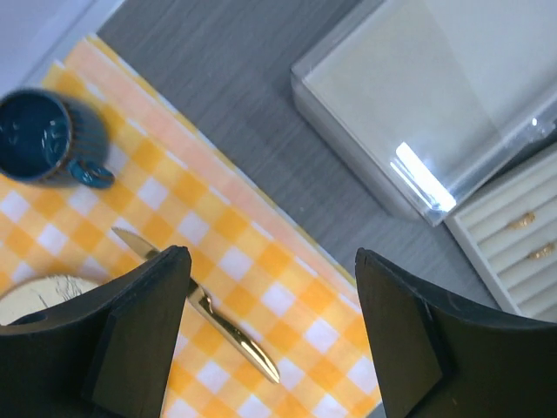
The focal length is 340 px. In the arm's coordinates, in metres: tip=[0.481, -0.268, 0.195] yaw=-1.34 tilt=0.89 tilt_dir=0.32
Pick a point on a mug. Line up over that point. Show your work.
Mug: at (53, 135)
Spot straight below the gripper: (293, 231)
Error right in the picture ≈ -0.223 m
Error up in the picture ≈ 0.090 m
Picture right, in the arm's axes = (cos(yaw), sin(yaw)) = (cos(-1.34), sin(-1.34)) = (0.229, -0.973)
Picture up, in the arm's axes = (-sin(yaw), cos(yaw)) = (0.973, 0.229)
Move = error right * picture right + error up * picture up = -0.223 * (0.229, -0.973) + 0.090 * (0.973, 0.229) = (0.037, 0.238) m
Target = tip + move = (0.481, -0.268) + (0.037, 0.238) = (0.518, -0.030) m
Distance to move = sqrt(0.037^2 + 0.238^2) = 0.241 m
Lined up before moving (within 0.02 m)? 0.241 >= 0.02, so no
